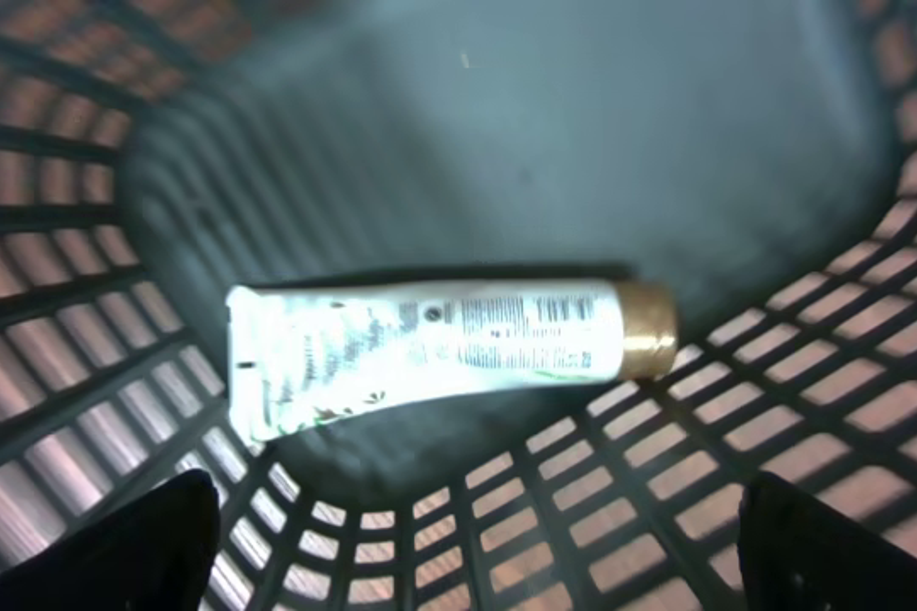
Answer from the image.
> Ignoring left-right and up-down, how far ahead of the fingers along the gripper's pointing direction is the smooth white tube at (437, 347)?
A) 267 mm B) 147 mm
B)
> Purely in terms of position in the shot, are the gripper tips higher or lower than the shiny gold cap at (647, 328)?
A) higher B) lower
B)
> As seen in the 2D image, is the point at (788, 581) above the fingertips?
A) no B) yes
A)
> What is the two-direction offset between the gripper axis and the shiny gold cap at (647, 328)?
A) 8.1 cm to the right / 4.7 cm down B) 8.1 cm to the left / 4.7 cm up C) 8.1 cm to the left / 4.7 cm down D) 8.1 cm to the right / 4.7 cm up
A)
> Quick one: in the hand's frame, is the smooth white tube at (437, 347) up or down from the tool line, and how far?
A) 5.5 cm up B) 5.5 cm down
B)
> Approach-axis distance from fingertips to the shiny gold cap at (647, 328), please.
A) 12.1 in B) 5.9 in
B)
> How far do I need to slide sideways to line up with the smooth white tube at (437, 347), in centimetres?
1.5 cm to the left
